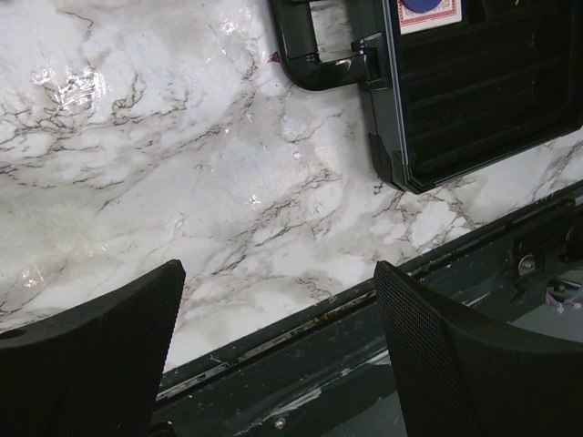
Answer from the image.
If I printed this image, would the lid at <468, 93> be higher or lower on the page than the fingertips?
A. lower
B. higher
B. higher
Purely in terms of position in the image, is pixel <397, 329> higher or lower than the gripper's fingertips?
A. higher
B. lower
B. lower
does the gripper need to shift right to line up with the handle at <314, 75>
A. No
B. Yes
B. Yes
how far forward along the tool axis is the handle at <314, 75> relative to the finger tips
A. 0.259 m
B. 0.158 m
B. 0.158 m
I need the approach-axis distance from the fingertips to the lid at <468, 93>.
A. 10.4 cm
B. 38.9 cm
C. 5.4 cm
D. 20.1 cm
D. 20.1 cm
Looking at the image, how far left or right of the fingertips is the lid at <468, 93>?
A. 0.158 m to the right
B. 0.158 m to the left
A. 0.158 m to the right
